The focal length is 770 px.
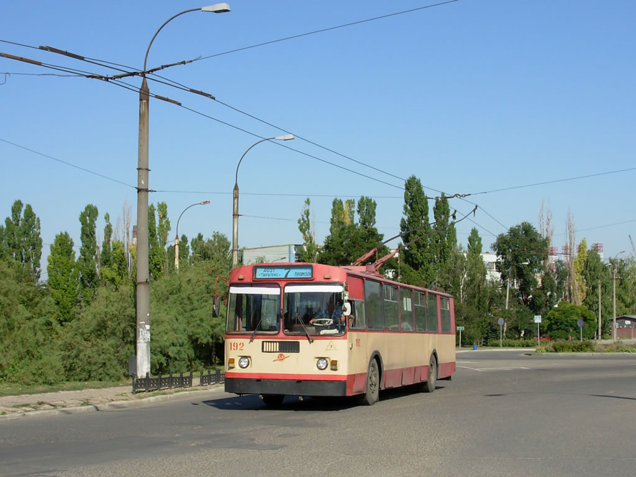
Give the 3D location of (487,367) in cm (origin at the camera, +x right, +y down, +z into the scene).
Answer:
(794, 608, 3616)

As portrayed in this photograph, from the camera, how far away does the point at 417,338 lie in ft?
66.3

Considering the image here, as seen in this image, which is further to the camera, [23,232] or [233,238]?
[23,232]

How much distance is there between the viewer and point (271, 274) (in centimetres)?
1523

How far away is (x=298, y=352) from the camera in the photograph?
48.4 ft

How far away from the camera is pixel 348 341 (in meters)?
14.8

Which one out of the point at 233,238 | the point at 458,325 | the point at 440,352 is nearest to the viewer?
the point at 440,352

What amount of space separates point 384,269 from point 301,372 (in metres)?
54.5

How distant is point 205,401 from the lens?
1772cm

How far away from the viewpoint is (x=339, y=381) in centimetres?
1457

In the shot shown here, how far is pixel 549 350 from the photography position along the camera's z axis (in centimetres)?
5484

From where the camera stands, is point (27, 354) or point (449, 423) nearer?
point (449, 423)

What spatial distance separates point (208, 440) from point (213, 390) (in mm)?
9916

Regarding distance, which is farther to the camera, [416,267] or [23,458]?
[416,267]

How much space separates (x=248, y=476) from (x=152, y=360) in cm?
1650

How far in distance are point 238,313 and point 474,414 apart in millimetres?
4951

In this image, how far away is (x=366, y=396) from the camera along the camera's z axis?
52.8 feet

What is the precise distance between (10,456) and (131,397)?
8322 millimetres

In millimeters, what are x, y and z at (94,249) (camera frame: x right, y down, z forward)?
(-18800, 915, 64875)

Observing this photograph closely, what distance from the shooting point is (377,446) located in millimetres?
10227

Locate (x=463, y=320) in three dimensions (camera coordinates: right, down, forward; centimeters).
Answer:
(1420, 806, 7544)

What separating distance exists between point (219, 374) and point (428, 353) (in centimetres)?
602

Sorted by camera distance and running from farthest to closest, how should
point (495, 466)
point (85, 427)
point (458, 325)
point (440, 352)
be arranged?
point (458, 325) → point (440, 352) → point (85, 427) → point (495, 466)
